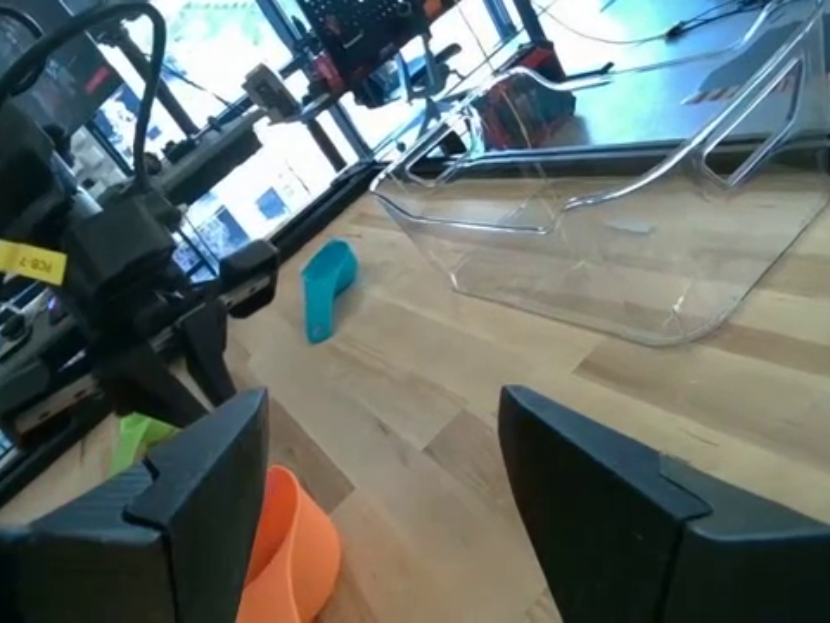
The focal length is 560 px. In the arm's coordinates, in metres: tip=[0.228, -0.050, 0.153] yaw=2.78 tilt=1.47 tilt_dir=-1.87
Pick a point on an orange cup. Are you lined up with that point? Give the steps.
Orange cup: at (298, 547)
Going straight down, the gripper lands: below the image
Error right in the image ≈ -0.117 m
Error up in the image ≈ 0.105 m
Image right, in the arm's axes = (cos(yaw), sin(yaw)) = (cos(2.78), sin(2.78)) = (-0.935, 0.354)
Image up, in the arm's axes = (-sin(yaw), cos(yaw)) = (-0.354, -0.935)
Move = error right · image right + error up · image up = -0.117 · (-0.935, 0.354) + 0.105 · (-0.354, -0.935) = (0.072, -0.140) m
Goal = tip + move = (0.228, -0.050) + (0.072, -0.140) = (0.300, -0.190) m
Length of the move = √(0.072² + (-0.140)²) = 0.157 m
Lined up (within 0.02 m)? 0.157 ≥ 0.02, so no
